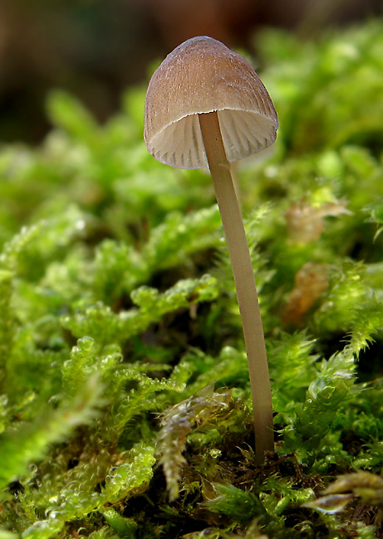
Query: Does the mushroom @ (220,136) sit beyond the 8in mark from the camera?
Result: no
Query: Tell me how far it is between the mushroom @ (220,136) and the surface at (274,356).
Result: 1.3in
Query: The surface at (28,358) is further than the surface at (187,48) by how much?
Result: 1.1in
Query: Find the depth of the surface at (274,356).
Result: 4.1in
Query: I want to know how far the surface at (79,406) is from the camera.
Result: 2.9in
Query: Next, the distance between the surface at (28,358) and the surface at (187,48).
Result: 2.1in
